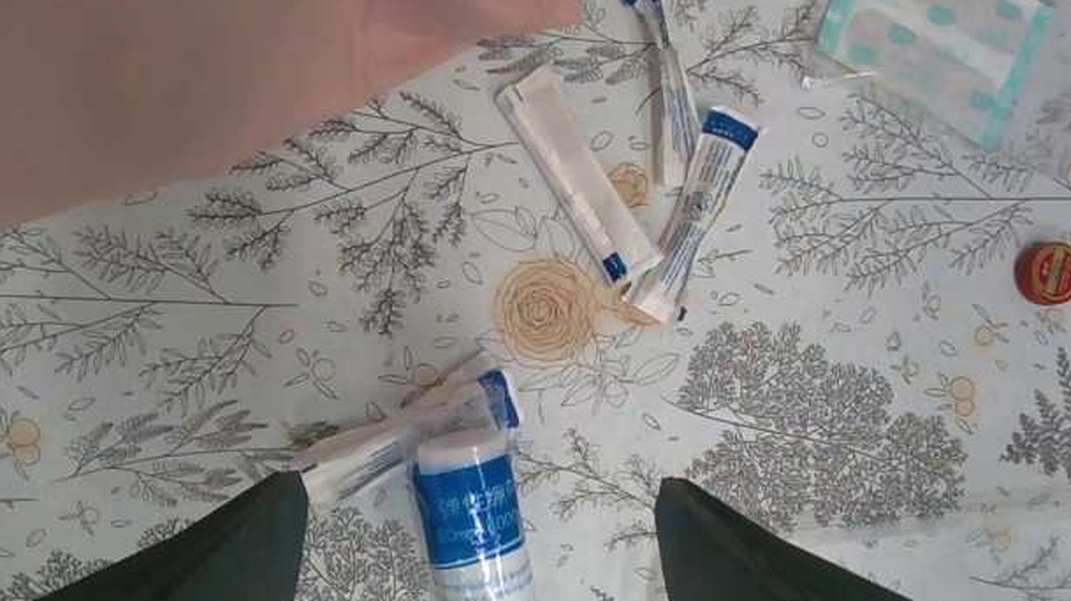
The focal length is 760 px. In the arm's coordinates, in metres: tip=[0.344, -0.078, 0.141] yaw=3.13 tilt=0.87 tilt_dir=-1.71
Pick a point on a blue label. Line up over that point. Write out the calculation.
Blue label: pixel (466, 498)
Where the gripper would land: (442, 450)
Offset right in the picture ≈ 0.007 m
Offset up in the picture ≈ -0.016 m
Picture right, in the arm's axes = (cos(yaw), sin(yaw)) = (cos(3.13), sin(3.13)) = (-1.000, 0.012)
Picture up, in the arm's axes = (-sin(yaw), cos(yaw)) = (-0.012, -1.000)
Move = offset right × picture right + offset up × picture up = 0.007 × (-1.000, 0.012) + (-0.016) × (-0.012, -1.000) = (-0.007, 0.016) m
Goal = tip + move = (0.344, -0.078) + (-0.007, 0.016) = (0.337, -0.062) m
Length of the move = √((-0.007)² + 0.016²) = 0.017 m
Lined up already (within 0.02 m)? 0.017 < 0.02, so yes
